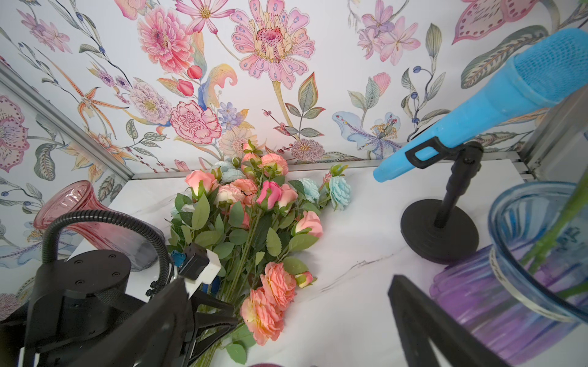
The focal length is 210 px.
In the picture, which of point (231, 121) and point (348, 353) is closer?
point (348, 353)

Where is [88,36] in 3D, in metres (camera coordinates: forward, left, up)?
(0.428, 0.416, 0.272)

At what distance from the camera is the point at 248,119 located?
50.5cm

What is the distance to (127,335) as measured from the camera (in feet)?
0.21

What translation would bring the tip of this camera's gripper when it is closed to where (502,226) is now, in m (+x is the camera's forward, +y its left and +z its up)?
(0.067, -0.170, 0.013)

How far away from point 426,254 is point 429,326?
33.6 centimetres

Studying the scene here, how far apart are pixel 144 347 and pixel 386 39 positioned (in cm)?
43.1

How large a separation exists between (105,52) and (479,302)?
2.454 feet

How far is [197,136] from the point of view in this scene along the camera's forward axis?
0.58 m

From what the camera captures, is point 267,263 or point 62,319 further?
point 267,263

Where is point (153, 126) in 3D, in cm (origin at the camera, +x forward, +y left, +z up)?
(59.0, 38.3, 13.2)

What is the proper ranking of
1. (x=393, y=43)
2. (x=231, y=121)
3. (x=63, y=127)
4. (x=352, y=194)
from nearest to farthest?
(x=393, y=43) → (x=352, y=194) → (x=231, y=121) → (x=63, y=127)

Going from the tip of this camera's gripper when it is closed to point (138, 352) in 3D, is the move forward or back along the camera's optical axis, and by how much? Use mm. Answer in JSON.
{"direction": "back", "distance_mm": 29}

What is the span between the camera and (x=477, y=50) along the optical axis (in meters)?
0.33

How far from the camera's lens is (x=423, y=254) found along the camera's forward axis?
34.7cm

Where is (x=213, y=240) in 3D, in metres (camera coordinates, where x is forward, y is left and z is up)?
(0.382, 0.137, -0.112)

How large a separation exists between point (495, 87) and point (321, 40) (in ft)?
0.85

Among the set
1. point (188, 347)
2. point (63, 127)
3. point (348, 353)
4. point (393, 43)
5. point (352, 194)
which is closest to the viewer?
point (188, 347)

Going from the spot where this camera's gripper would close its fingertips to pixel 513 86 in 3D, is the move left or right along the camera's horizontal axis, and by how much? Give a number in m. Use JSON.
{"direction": "right", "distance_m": 0.184}

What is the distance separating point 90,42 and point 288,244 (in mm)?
577

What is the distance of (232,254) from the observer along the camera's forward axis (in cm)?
40.0

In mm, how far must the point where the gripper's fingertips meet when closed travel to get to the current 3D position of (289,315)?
310

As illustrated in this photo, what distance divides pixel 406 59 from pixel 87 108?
81.0 cm

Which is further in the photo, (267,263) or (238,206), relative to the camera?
(238,206)

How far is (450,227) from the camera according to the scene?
351 mm

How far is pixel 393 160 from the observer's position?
0.984 feet

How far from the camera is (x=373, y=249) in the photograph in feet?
1.25
